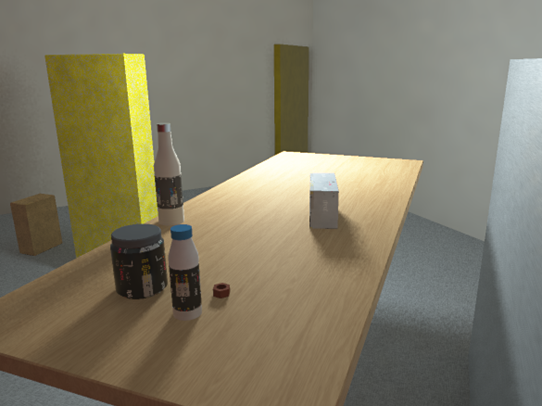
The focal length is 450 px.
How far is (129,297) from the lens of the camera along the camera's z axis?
71.8 cm

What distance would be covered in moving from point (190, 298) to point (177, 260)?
62 millimetres

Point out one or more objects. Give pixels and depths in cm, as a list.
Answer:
- jar [138, 260]: 70.0 cm
- nut [221, 290]: 72.0 cm
- box [323, 201]: 100.1 cm
- bottle [184, 274]: 64.1 cm

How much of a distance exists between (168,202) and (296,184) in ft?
1.556

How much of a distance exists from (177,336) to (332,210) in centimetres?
49.4

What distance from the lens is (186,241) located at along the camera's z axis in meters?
0.637

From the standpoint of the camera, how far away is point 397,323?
211.7cm

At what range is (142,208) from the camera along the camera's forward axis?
2.355 m

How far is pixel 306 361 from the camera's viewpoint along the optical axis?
0.568 meters

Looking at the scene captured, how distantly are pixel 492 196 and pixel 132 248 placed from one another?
136.4 centimetres

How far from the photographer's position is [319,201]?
100.2 cm

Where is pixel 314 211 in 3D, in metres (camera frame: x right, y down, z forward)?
(0.098, 0.020, 1.010)

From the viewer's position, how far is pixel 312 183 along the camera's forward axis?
1.051 m

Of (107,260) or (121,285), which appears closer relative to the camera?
(121,285)

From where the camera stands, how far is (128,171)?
2299 millimetres

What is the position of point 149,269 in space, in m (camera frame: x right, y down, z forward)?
(-0.190, 0.104, 0.712)

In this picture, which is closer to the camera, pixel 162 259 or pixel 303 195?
pixel 162 259
